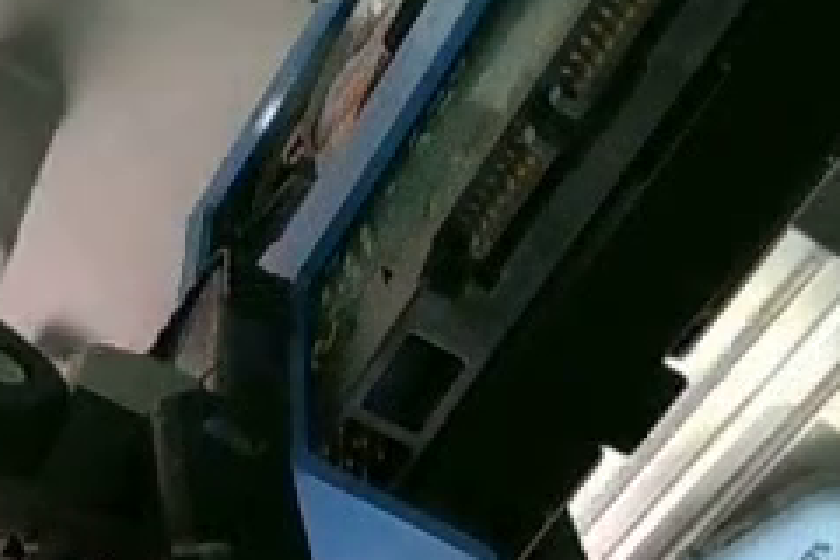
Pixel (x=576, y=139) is 32.3 cm above the table.
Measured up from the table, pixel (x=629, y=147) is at 32.5 cm.
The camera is 44.2 cm above the table.
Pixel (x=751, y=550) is 3.8 cm above the table.
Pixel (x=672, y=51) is 32.5 cm above the table.
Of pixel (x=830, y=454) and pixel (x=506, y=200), pixel (x=830, y=454) is lower.
